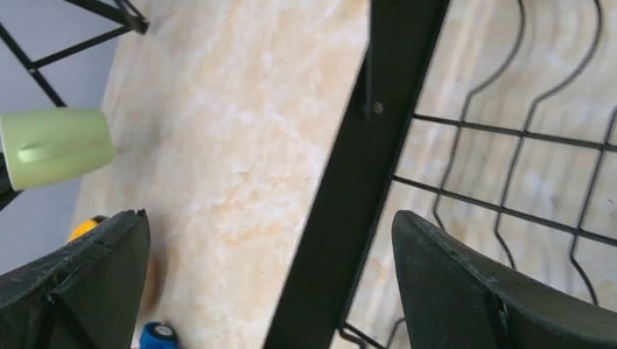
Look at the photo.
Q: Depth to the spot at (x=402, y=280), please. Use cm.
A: The camera is 14.0 cm from the spot at (x=402, y=280).
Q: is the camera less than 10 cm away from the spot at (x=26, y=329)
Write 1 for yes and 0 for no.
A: 1
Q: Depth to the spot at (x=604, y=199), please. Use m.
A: Close to 0.235 m.
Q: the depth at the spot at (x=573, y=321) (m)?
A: Roughly 0.074 m from the viewpoint.
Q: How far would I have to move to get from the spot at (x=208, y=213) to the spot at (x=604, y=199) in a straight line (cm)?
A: Best guess: 34.2 cm.
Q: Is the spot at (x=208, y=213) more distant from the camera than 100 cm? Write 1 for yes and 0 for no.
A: 0
